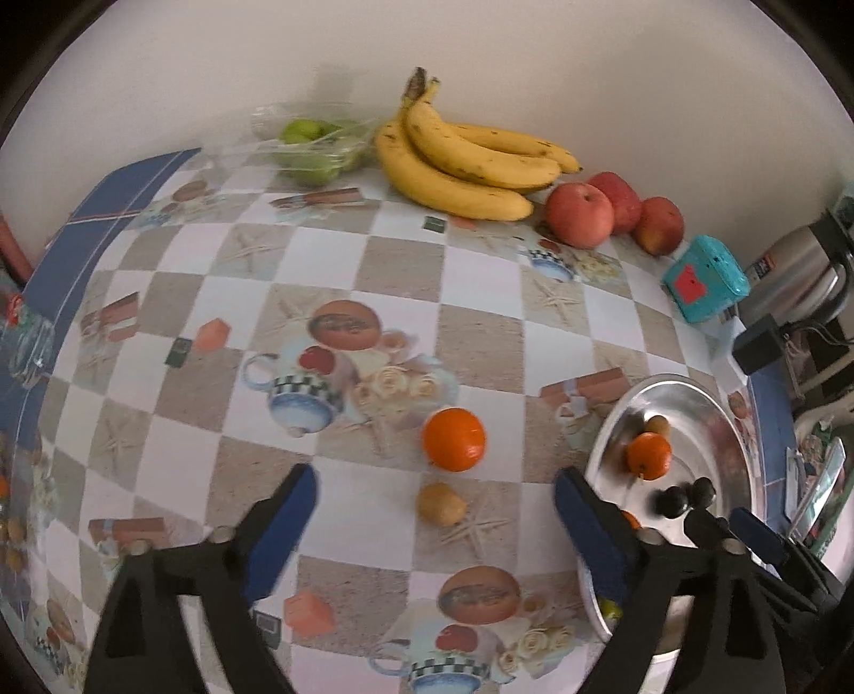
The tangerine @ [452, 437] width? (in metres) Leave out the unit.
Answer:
0.035
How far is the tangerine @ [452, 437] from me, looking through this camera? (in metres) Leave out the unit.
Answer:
0.173
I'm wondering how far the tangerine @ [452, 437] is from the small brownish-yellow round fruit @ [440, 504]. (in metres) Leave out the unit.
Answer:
0.037
